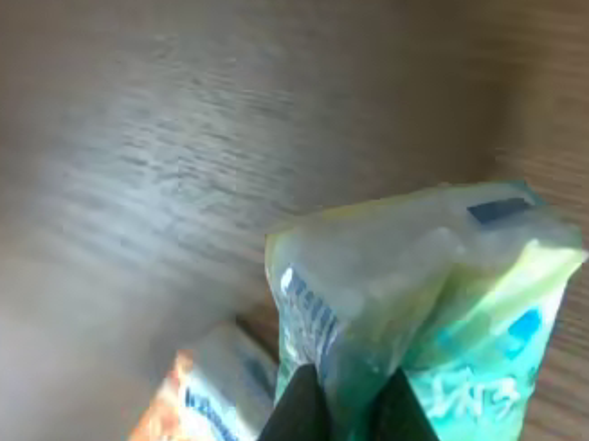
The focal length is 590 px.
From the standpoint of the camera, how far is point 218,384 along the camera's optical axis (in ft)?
0.614

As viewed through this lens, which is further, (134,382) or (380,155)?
(134,382)

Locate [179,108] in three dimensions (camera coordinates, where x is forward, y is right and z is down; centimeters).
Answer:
(17.5, -3.4, -3.3)

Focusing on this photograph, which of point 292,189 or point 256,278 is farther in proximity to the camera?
point 256,278

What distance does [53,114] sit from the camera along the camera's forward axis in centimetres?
21.0

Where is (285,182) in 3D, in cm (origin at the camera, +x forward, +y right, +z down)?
(16.5, -0.2, -1.1)

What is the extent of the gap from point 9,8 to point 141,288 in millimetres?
107

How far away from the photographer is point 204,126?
0.566 ft

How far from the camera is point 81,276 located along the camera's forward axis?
9.61 inches

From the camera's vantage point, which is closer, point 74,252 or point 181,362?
point 181,362

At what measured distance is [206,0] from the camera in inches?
6.02

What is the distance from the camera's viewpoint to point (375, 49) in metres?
0.132

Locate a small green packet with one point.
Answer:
(409, 283)

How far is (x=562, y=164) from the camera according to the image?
0.394 feet

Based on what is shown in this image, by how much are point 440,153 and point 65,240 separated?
164 millimetres

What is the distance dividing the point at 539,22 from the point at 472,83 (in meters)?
0.019

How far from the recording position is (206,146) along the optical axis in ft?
0.576

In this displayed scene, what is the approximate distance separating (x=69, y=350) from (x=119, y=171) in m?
0.114
